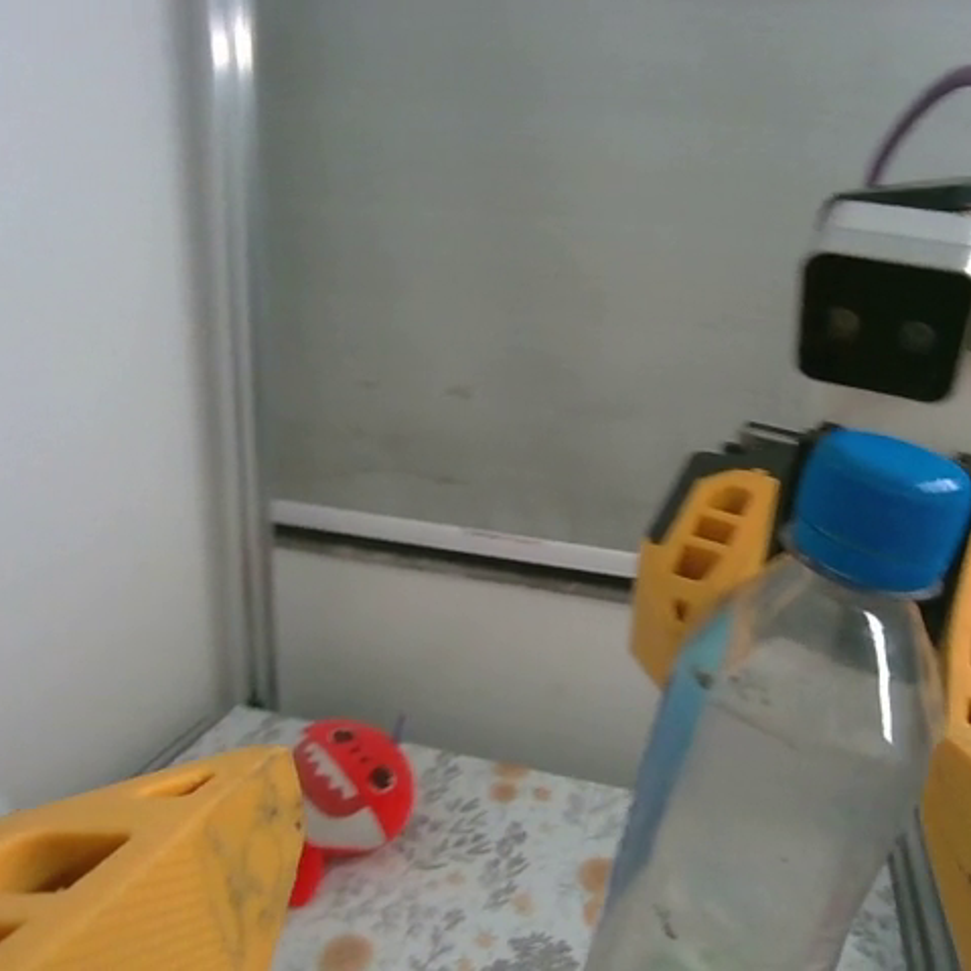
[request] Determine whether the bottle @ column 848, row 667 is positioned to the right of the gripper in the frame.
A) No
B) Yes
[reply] B
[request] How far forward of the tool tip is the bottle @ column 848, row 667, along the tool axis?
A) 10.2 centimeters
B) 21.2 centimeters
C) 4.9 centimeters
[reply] C
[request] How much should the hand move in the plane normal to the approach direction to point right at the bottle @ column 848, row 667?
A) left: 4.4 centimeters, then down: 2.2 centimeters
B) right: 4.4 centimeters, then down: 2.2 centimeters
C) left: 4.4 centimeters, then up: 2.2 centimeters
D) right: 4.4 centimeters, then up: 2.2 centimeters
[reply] B
